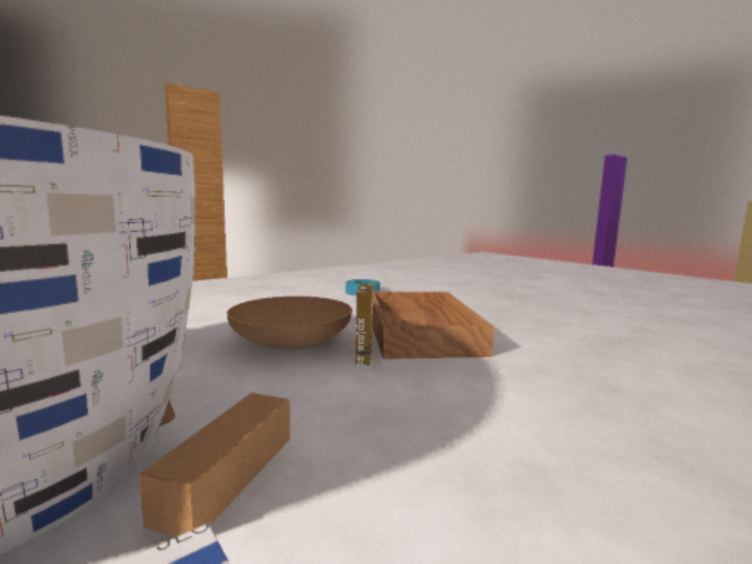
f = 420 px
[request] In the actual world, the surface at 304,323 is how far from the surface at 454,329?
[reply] 19 cm.
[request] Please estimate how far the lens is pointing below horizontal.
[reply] 11 deg.
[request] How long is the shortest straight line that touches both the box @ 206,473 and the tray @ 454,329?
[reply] 16 cm.
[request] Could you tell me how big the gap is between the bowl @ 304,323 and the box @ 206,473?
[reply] 13 cm.
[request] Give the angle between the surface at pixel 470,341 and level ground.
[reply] 90 deg.
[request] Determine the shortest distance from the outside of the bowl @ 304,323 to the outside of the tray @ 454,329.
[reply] 3 cm.
